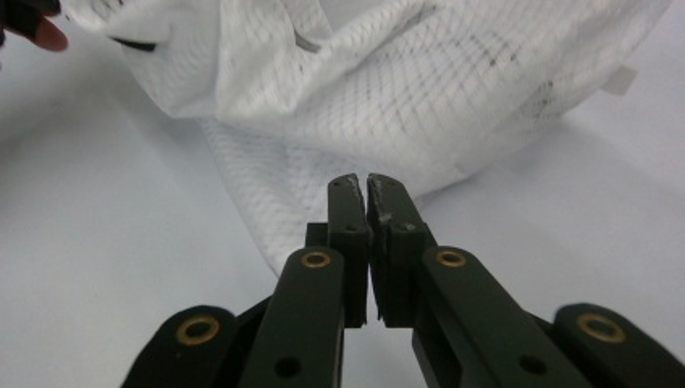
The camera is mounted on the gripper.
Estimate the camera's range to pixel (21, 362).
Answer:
18.3 cm
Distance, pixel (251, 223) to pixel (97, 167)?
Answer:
13.3 cm
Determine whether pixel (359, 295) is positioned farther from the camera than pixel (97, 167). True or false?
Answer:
False
